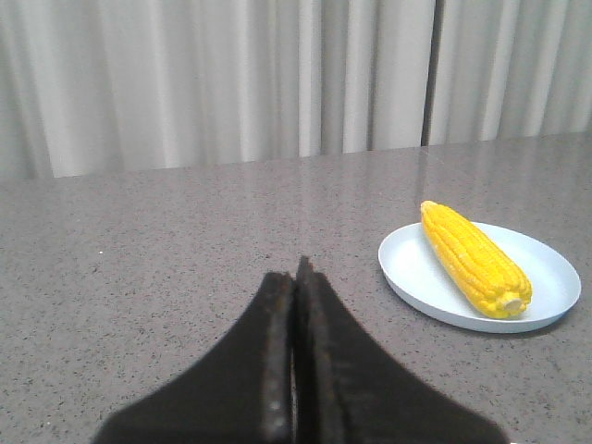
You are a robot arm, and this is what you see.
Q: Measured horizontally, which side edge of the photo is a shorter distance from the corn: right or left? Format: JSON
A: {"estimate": "right"}
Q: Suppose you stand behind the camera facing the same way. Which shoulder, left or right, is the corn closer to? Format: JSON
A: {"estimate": "right"}
